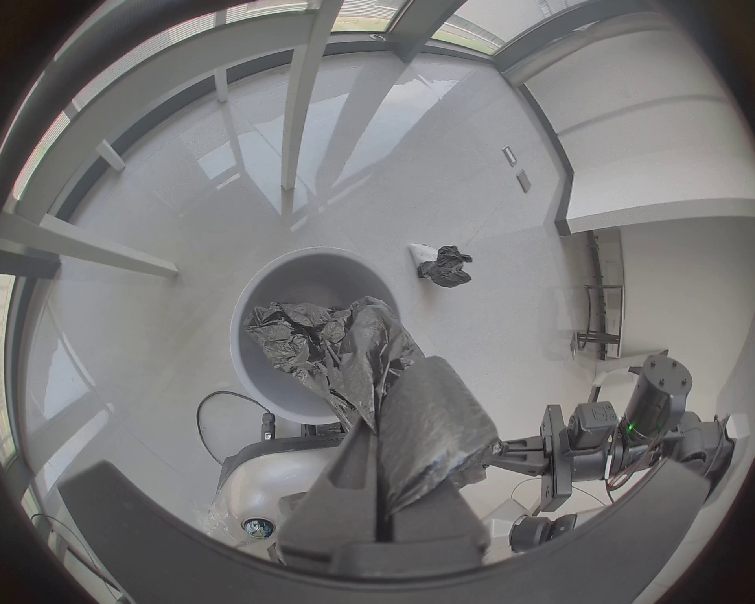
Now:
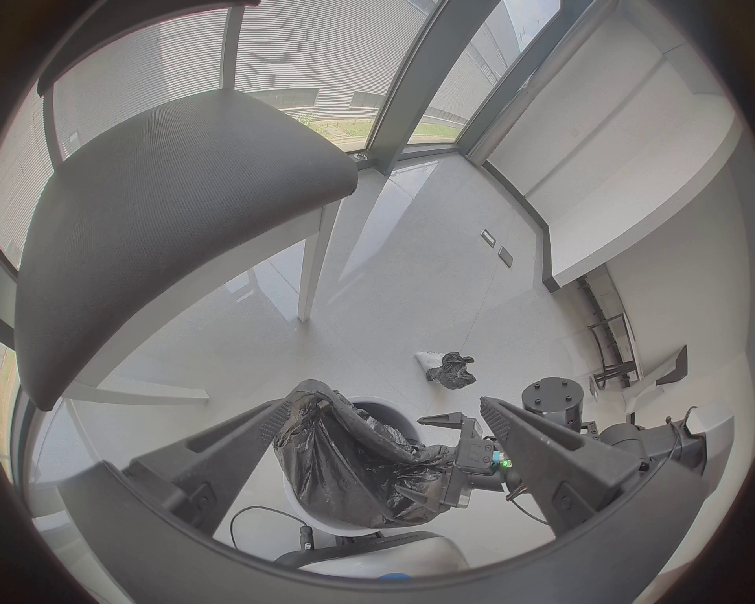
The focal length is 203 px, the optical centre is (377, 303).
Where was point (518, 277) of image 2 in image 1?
[531, 207]
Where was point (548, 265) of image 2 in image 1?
[564, 207]
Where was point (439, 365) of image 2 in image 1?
[433, 259]
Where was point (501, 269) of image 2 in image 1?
[516, 190]
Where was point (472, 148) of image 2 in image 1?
[510, 67]
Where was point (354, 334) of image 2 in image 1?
[343, 211]
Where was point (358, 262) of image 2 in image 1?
[359, 139]
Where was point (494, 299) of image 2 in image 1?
[502, 217]
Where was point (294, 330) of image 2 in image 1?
[277, 200]
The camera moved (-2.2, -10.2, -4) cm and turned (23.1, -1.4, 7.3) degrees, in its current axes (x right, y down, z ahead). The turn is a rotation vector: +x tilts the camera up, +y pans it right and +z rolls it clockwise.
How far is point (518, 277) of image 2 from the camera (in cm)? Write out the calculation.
Match in image 1: (531, 207)
Lens distortion: too large to triangulate
Estimated depth: about 113.1 cm
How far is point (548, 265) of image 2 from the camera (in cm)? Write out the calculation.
Match in image 1: (564, 207)
Lens distortion: too large to triangulate
Estimated depth: about 137.7 cm
